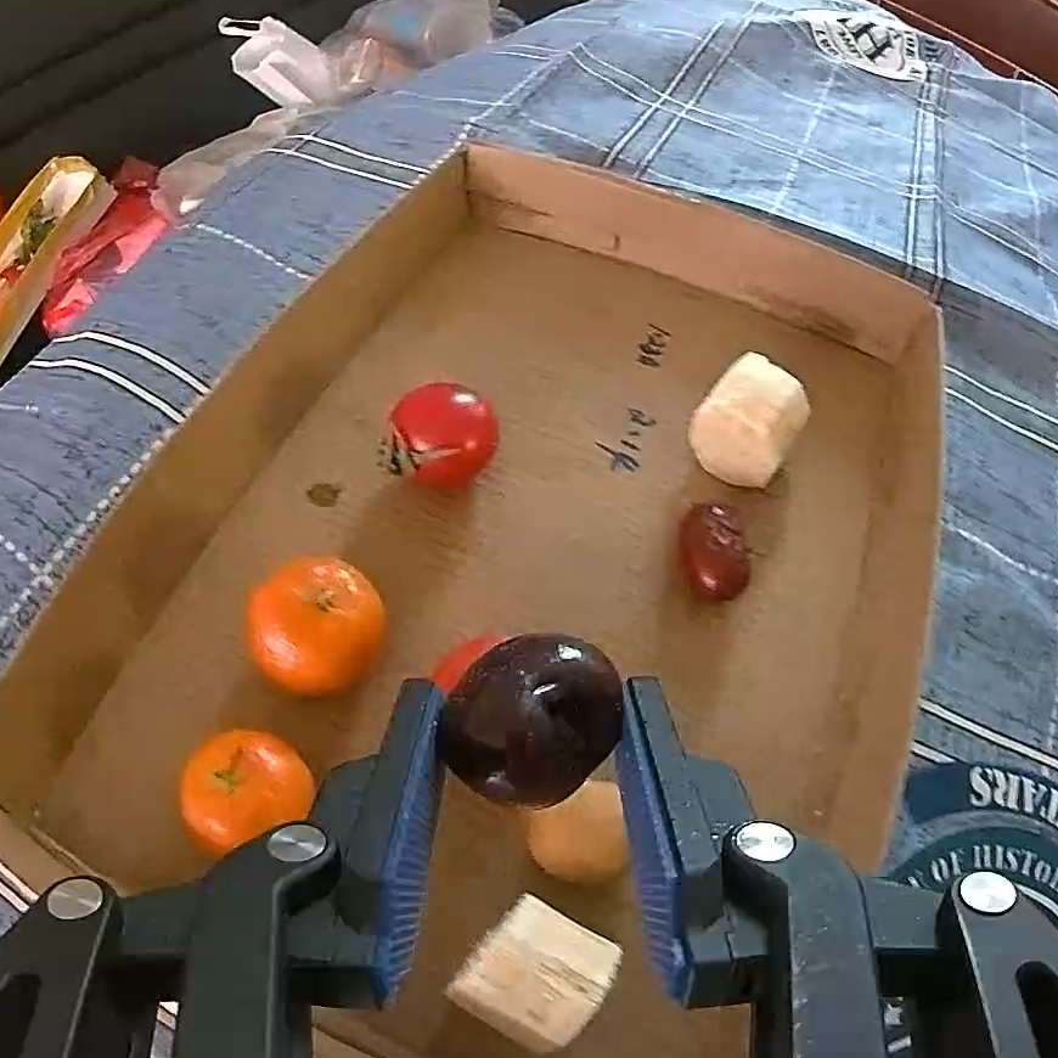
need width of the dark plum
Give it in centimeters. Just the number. 2.9
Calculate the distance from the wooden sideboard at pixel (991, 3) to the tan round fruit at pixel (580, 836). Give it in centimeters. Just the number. 93.5
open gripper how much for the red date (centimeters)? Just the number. 2.2
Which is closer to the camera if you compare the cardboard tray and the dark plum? dark plum
